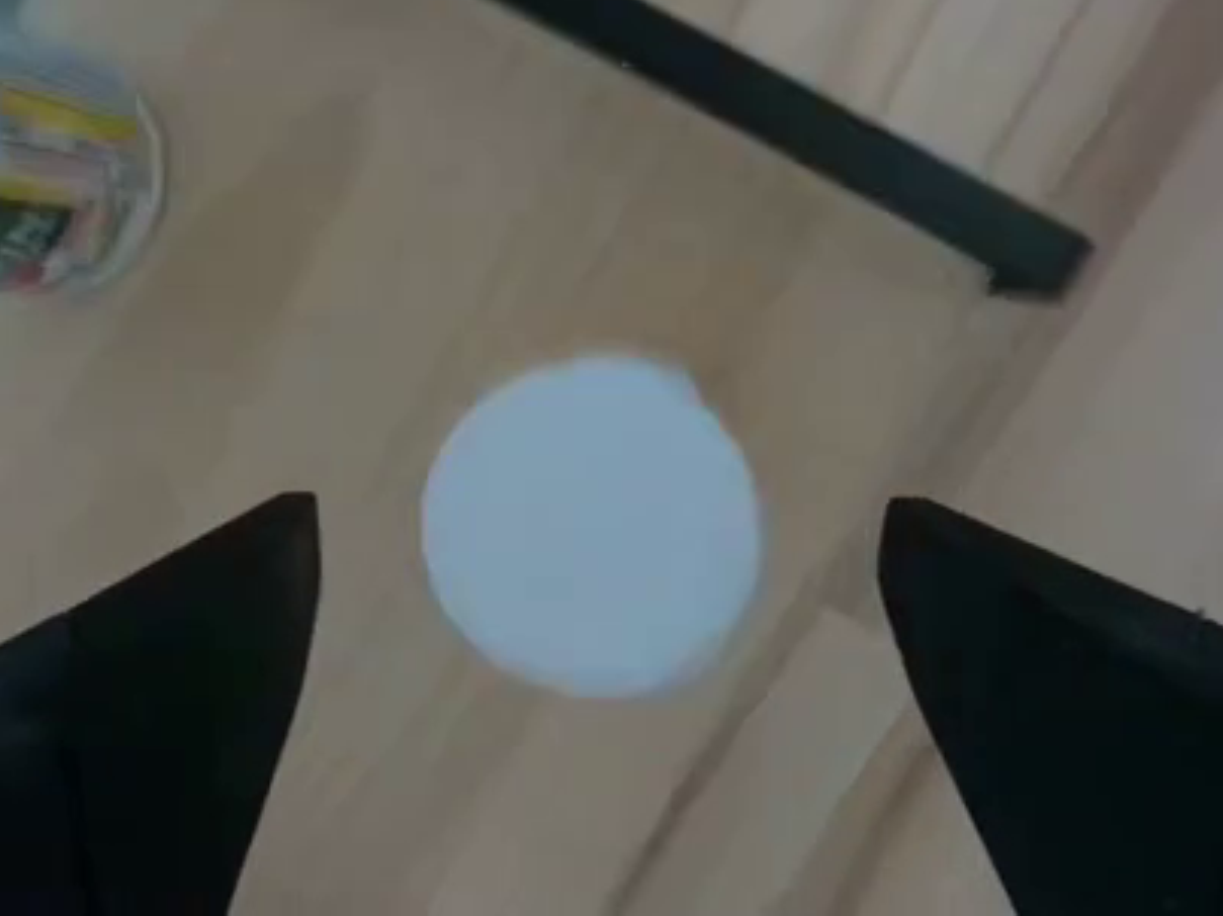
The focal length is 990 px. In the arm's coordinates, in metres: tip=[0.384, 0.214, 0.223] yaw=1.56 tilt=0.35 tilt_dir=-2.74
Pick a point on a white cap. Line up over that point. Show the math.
White cap: at (587, 523)
Going straight down, the gripper lands at: (630, 522)
Offset right in the picture ≈ -0.005 m
Offset up in the picture ≈ -0.001 m
Picture right, in the arm's axes = (cos(yaw), sin(yaw)) = (cos(1.56), sin(1.56)) = (0.011, 1.000)
Picture up, in the arm's axes = (-sin(yaw), cos(yaw)) = (-1.000, 0.011)
Move = offset right · picture right + offset up · picture up = -0.005 · (0.011, 1.000) + (-0.001) · (-1.000, 0.011) = (0.001, -0.005) m
Goal = tip + move = (0.384, 0.214) + (0.001, -0.005) = (0.385, 0.209) m
Distance to move = √(0.001² + (-0.005)²) = 0.005 m
Lined up before the move (within 0.02 m)? 0.005 < 0.02, so yes
